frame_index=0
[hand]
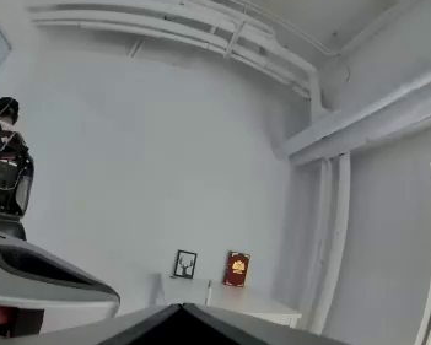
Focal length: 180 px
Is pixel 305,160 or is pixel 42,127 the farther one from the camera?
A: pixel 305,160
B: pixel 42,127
A: pixel 305,160
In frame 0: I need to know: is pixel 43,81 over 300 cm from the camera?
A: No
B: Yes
A: No
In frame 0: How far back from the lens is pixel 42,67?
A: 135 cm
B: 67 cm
A: 135 cm
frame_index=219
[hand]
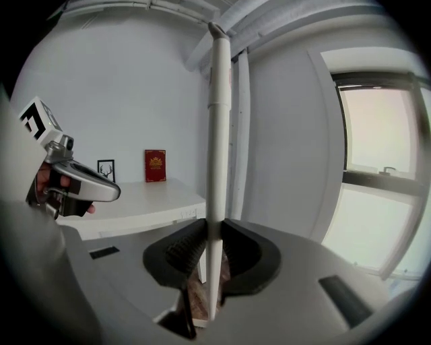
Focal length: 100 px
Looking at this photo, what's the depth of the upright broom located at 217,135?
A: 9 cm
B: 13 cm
A: 9 cm
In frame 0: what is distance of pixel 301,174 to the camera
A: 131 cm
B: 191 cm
B: 191 cm
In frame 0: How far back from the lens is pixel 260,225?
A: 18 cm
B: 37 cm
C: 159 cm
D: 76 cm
C: 159 cm
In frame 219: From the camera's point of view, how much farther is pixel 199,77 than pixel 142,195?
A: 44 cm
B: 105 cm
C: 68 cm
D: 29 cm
A: 44 cm
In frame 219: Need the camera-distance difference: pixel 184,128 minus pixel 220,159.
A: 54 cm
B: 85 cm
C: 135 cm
B: 85 cm
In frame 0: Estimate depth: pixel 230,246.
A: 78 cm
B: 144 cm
B: 144 cm
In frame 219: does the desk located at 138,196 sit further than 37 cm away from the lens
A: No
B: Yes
B: Yes
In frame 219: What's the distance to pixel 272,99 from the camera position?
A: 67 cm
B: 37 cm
A: 67 cm
